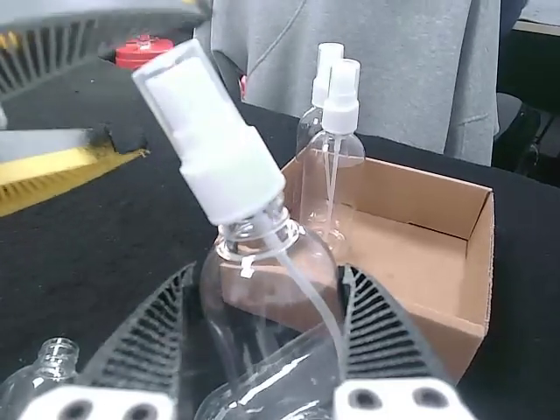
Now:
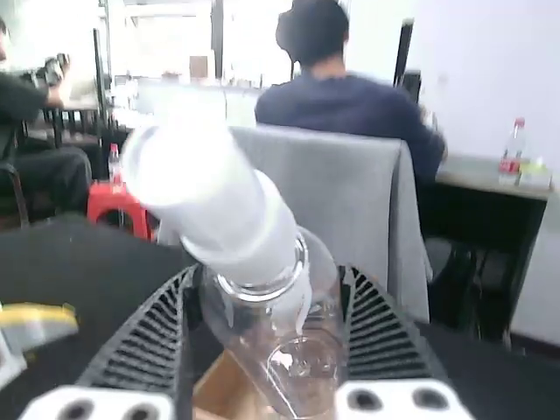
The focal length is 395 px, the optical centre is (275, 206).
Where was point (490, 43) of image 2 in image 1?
out of view
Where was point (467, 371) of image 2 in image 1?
[547, 228]
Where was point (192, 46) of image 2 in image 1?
out of view
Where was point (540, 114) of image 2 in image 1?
out of view
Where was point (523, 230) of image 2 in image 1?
out of view
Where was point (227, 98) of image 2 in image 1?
out of view
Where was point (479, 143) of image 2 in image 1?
out of view
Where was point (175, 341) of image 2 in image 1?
on the gripper
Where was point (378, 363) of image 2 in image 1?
on the gripper
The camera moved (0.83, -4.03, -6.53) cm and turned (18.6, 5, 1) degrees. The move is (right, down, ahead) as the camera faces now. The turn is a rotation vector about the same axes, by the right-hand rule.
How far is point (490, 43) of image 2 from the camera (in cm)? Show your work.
Same point in image 1: out of view, so can't triangulate
Depth by eye ≈ 160.2 cm
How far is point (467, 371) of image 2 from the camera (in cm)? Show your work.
Same point in image 1: (547, 228)
Lens distortion: small
Without the rotation = (547, 228) rotated by (-18.6, -5, -1) degrees = (517, 354)
Parallax in x = 517 - 467 = 50 px
Pixels from centre = 517 - 275 = 242 px
Depth = (focal length * move right - pixels from centre * move ahead) / parallax = (395 * 0.83 - 242 * (-6.53)) / 50 = (327.85 - (-1580.26)) / 50 = 1908.11 / 50 = 38.2 cm
